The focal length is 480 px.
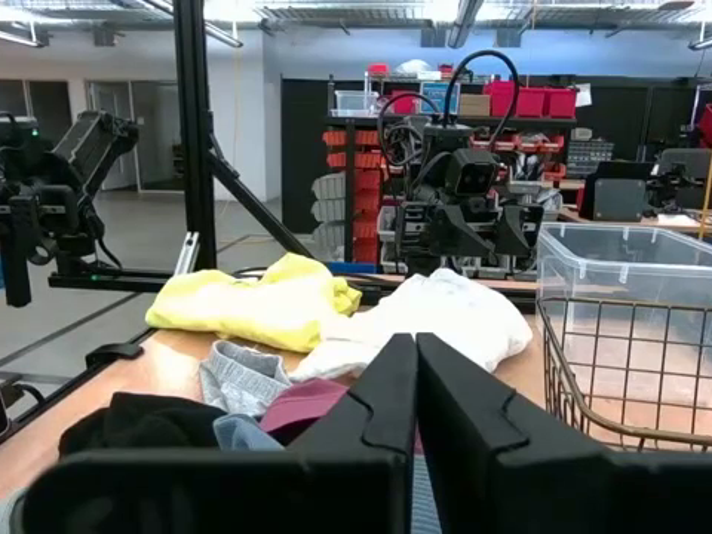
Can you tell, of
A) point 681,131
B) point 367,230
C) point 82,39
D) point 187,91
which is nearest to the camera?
point 187,91

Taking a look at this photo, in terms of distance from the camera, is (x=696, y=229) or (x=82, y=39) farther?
(x=82, y=39)

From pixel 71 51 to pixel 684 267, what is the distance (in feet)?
20.216

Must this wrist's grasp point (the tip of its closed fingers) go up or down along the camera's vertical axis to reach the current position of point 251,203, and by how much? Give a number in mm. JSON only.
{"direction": "up", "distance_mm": 118}

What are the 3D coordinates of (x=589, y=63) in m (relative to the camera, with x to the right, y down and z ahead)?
(2.433, -2.122, 4.876)

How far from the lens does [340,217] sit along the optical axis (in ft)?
9.471

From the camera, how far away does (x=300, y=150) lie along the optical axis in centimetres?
447.7

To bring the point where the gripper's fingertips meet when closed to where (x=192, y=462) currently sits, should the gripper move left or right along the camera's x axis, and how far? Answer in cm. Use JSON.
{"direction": "left", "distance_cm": 2.4}

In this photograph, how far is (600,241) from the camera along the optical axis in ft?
2.127

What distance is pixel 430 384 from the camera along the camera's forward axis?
83mm

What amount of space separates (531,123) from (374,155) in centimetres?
87.9

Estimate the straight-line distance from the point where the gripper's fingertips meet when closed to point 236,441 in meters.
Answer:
0.175

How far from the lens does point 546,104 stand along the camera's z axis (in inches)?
86.34

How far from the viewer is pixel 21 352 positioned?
2.469m

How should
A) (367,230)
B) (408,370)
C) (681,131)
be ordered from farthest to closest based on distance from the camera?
(681,131) → (367,230) → (408,370)

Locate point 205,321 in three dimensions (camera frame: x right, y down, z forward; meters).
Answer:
(-0.196, 0.071, 0.623)

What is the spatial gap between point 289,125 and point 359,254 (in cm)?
214.2

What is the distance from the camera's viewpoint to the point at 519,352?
0.599 metres

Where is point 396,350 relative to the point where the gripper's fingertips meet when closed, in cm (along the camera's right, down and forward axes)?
(-0.5, -0.2, -1.5)

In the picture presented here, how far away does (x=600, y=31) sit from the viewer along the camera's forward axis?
483.9 centimetres

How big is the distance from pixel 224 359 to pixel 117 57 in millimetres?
5741

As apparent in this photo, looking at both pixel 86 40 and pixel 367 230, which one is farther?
pixel 86 40

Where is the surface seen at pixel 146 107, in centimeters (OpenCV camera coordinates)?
(-233.7, -177.6, 532.3)

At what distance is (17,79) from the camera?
505.0 cm

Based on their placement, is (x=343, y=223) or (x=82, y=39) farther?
(x=82, y=39)

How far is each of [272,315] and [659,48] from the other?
576.1cm

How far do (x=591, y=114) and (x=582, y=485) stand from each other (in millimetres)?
5362
